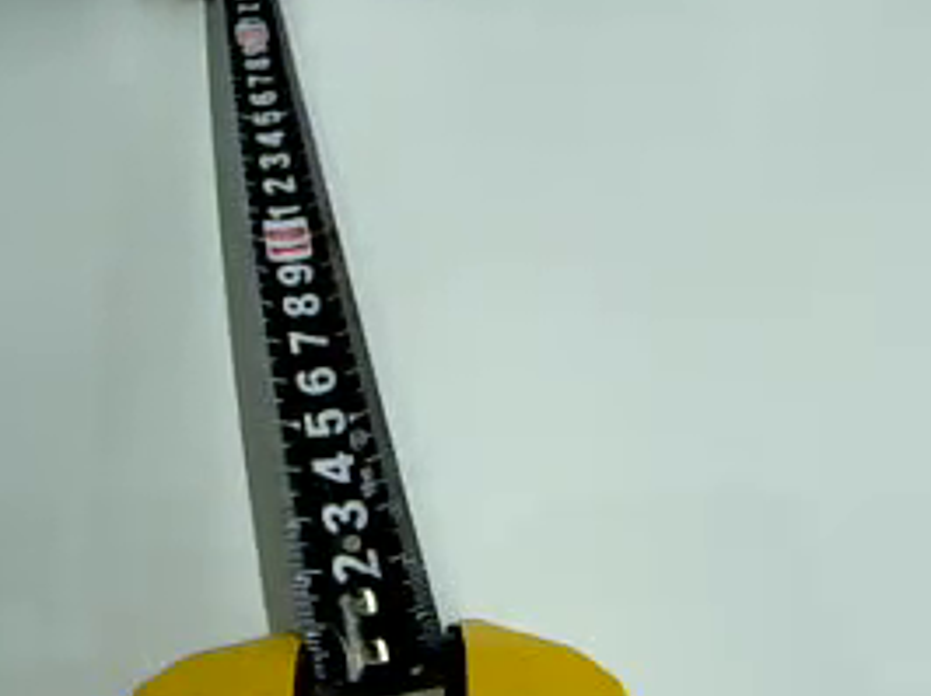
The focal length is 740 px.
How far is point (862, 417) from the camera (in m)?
0.156
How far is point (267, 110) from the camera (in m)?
0.213
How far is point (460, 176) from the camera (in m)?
0.209
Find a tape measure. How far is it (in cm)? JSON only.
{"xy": [313, 421], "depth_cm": 14.6}
